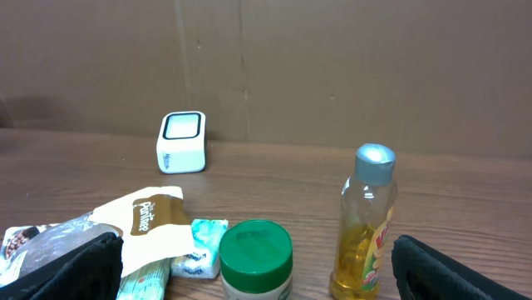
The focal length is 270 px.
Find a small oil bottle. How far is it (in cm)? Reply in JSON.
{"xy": [370, 187], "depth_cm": 22.2}
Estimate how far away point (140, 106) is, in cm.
69.1
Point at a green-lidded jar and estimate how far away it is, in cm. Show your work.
Pixel: (255, 244)
Opposite edges: (220, 260), (292, 260)
Apparent size = 292 - 220 = 72 px
True size: about 5.9 cm
Distance = focal length * true size / apparent size = 270 * 5.9 / 72 = 22.1 cm
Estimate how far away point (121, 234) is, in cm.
29.5
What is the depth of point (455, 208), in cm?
40.5
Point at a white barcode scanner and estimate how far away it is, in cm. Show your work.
Pixel: (181, 140)
Opposite edges: (157, 142), (205, 142)
Apparent size = 205 - 157 = 48 px
True size: about 9.2 cm
Distance = focal length * true size / apparent size = 270 * 9.2 / 48 = 51.8 cm
